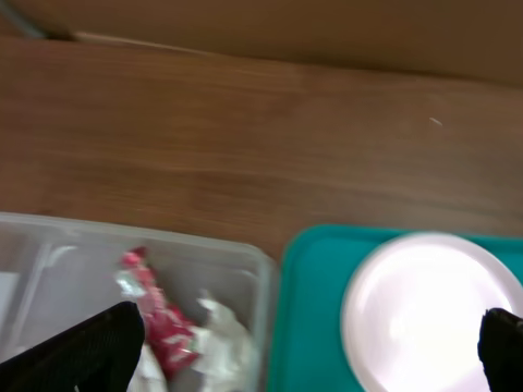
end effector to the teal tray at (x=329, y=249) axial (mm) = 266
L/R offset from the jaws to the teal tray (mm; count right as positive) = 19
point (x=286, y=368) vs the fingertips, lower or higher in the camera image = lower
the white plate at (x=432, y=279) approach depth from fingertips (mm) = 229
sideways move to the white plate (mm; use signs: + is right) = 127
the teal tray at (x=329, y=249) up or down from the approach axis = down
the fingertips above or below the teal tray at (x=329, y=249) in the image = below
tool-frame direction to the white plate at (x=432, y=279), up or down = down
